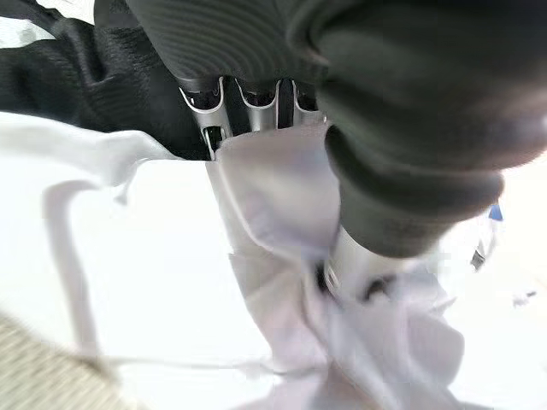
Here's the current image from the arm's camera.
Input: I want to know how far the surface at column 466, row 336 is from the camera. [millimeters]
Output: 116 millimeters
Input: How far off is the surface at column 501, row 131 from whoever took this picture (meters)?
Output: 0.042 meters
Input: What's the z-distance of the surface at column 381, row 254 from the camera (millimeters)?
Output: 87 millimeters
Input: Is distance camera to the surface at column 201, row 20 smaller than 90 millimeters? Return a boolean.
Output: true
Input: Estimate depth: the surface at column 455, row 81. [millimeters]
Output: 40 millimeters
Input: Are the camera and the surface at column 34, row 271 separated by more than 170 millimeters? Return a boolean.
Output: false
